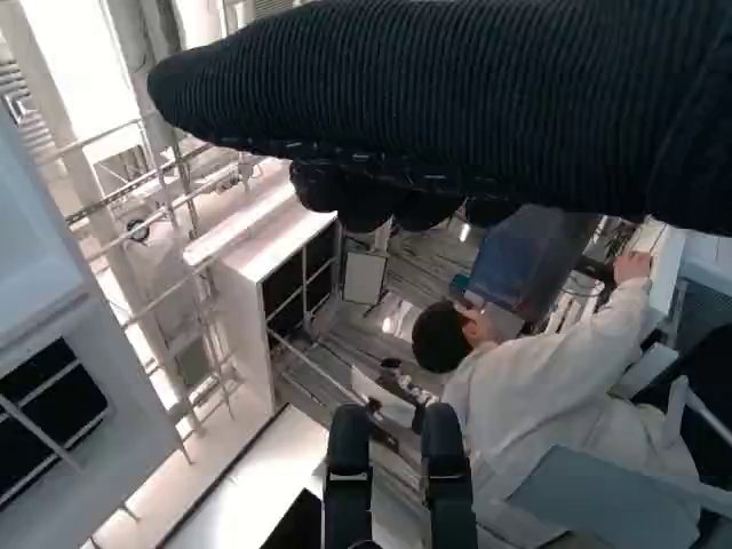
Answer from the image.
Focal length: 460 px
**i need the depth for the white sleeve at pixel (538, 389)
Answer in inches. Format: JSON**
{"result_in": 34.8}

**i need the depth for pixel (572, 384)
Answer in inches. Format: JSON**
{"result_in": 33.9}

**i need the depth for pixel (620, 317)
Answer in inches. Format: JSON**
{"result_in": 33.0}

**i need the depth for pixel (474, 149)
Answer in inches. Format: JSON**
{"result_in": 2.6}

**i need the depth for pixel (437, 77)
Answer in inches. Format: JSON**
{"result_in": 2.5}

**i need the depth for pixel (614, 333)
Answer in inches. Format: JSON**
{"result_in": 32.7}

